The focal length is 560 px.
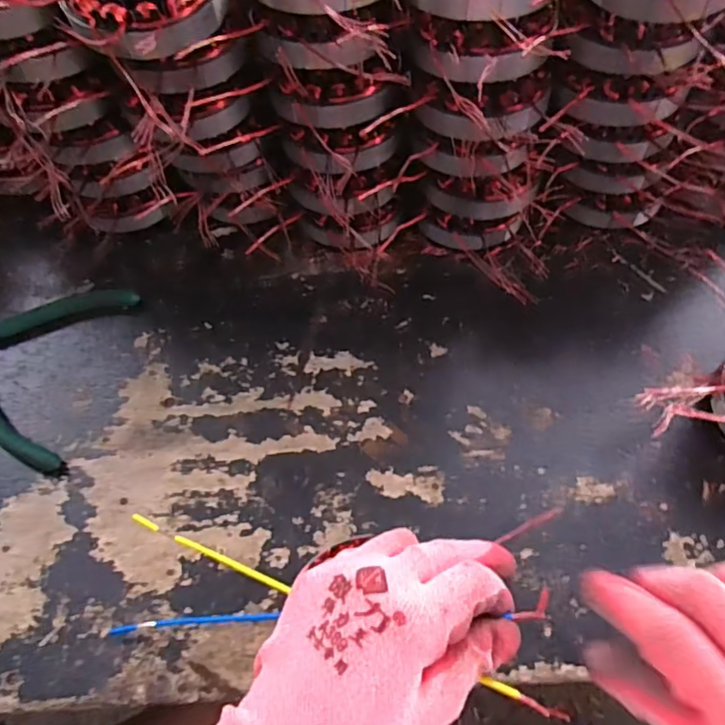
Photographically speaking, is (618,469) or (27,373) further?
(27,373)

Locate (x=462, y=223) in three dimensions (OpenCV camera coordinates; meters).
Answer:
(0.074, -0.103, 0.404)

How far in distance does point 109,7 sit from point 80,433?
248 mm

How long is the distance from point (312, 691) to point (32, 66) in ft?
1.19

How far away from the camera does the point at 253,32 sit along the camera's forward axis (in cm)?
31.6

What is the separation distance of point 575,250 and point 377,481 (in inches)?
9.13

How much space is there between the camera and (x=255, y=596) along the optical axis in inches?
12.26

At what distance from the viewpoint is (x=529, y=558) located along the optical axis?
31.7 cm

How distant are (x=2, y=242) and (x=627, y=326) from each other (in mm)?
478

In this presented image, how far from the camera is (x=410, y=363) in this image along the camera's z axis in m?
0.38

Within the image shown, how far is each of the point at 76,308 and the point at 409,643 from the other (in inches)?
13.15

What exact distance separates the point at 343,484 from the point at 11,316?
0.27 m

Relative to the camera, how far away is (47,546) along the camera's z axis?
33.1 centimetres

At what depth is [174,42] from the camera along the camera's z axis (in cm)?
29.6

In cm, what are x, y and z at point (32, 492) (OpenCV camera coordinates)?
(-19.9, 7.8, 34.8)

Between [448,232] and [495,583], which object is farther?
[448,232]

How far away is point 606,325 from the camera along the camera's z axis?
1.280 feet

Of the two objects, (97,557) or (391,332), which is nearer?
(97,557)

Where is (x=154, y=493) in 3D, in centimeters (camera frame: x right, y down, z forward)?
(-12.5, 7.9, 34.6)

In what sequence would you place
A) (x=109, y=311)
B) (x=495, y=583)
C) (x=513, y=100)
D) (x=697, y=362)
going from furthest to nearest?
(x=109, y=311), (x=697, y=362), (x=513, y=100), (x=495, y=583)

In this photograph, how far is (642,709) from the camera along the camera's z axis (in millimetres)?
239

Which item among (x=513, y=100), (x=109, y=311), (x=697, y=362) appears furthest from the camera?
(x=109, y=311)

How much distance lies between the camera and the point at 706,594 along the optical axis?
0.21 m
